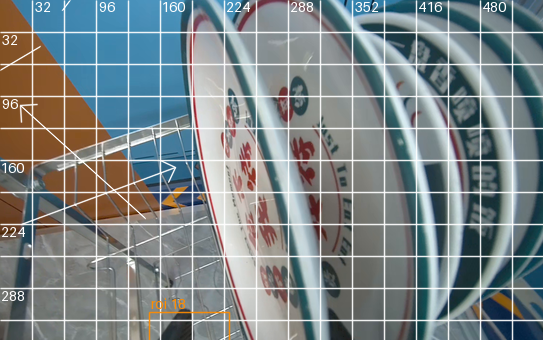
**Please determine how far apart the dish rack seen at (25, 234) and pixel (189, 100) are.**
15.5 cm.

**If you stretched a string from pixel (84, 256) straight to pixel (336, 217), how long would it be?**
59.3 cm.

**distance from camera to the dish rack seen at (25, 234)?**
17.3 cm.

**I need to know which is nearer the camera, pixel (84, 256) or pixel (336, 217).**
Pixel (336, 217).

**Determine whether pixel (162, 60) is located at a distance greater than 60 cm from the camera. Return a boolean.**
False

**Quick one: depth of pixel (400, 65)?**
9.7 cm.

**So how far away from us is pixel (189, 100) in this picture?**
17.6 cm.

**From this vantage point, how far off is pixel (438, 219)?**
9.3 cm.

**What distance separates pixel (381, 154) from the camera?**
7.1 cm.

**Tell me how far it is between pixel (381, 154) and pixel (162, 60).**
32.7 cm.

